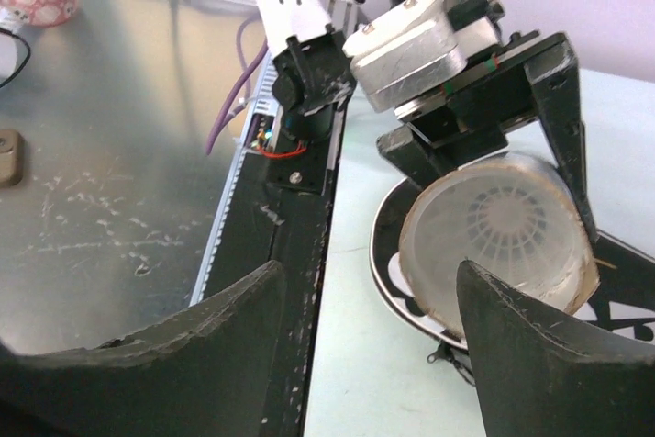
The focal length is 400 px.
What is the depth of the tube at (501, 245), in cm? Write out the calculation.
Physical span: about 6.4 cm
Endpoints: (404, 280), (579, 218)
Span in the image = sqrt((579 - 404)^2 + (280 - 218)^2) = 186 px
Depth = focal length * physical span / span in the image = 400 * 6.4 / 186 = 13.8 cm
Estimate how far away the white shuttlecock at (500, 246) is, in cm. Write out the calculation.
Physical span: about 6.4 cm
Endpoints: (405, 281), (579, 218)
Span in the image = sqrt((579 - 405)^2 + (281 - 218)^2) = 185 px
Depth = focal length * physical span / span in the image = 400 * 6.4 / 185 = 13.8 cm
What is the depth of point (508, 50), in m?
0.190
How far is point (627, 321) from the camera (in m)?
0.472
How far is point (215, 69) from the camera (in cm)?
57.9
